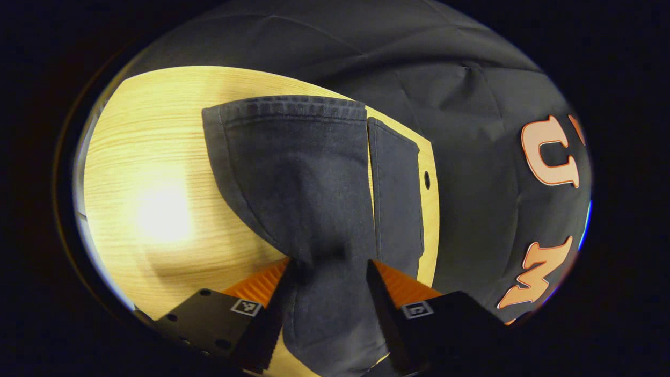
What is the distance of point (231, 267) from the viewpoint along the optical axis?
0.11 meters

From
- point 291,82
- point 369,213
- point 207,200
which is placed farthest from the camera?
point 369,213

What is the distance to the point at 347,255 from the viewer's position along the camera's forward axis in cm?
17.6

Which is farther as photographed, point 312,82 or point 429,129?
point 429,129

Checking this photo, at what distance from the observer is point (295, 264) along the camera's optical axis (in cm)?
14.1

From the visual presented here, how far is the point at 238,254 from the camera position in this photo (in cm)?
11.5

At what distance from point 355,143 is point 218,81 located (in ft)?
0.57

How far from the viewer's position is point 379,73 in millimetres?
508

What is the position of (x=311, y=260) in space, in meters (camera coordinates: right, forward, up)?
(-0.023, 0.150, -0.079)

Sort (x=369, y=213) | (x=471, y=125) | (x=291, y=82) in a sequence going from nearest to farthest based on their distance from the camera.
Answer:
1. (x=291, y=82)
2. (x=369, y=213)
3. (x=471, y=125)

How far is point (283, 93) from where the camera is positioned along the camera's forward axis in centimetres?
15.0

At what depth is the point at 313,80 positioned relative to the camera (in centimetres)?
52.4

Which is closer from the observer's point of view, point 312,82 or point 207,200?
point 207,200

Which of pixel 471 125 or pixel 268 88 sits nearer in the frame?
pixel 268 88

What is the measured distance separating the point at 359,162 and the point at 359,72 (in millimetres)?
538

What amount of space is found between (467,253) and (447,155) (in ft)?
1.54

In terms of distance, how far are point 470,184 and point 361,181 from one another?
0.60m

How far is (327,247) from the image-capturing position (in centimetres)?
16.1

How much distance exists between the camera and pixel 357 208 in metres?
0.20

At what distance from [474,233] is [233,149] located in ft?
2.45

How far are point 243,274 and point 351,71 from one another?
0.69 metres

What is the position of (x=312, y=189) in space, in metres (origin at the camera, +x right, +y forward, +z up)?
(-0.021, 0.155, -0.001)

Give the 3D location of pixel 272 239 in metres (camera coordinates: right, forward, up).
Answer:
(-0.054, 0.134, -0.049)
